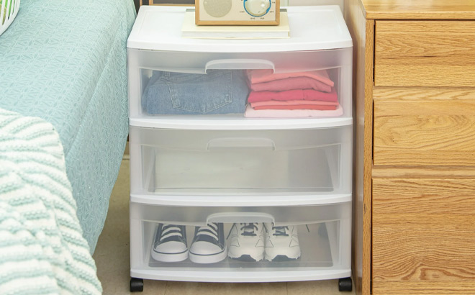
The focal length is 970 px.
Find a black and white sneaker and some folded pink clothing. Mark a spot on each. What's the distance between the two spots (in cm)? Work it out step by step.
Black and white sneaker: pixel (208, 244), depth ≈ 250.5 cm
Folded pink clothing: pixel (290, 113), depth ≈ 239.2 cm
Gap in the image plane ≈ 39.1 cm
Depth gap = 250.5 - 239.2 = 11.3 cm
Straight-line distance = √(gap in the image plane² + depth gap²) = √(39.1² + 11.3²) = 40.7 cm
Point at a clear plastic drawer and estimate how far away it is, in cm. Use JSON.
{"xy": [238, 85], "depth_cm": 241.5}
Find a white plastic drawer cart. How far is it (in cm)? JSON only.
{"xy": [240, 150], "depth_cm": 247.0}
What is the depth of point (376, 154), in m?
2.318
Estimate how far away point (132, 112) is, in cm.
239.8
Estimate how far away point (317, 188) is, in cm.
247.5
